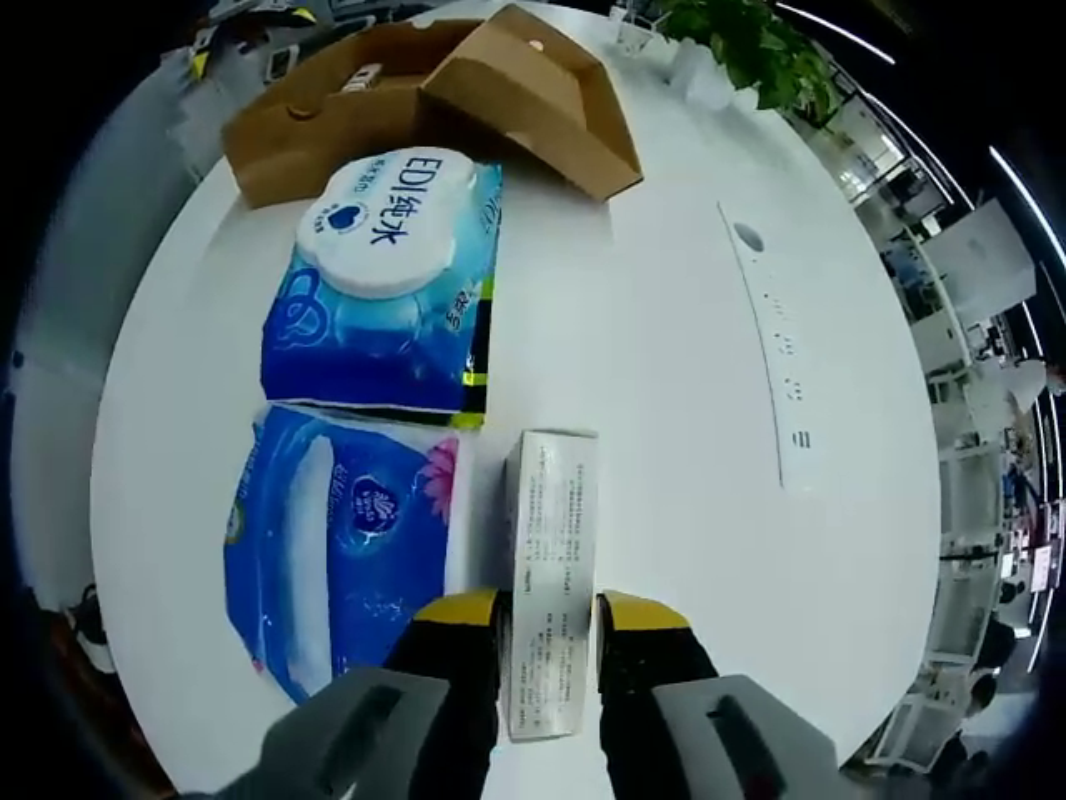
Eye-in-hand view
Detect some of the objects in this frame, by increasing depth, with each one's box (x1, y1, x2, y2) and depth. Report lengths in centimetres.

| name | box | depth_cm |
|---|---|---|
| blue wet wipes pack | [223, 407, 460, 702] | 9.6 |
| blue wet wipes pack | [262, 147, 501, 427] | 11.1 |

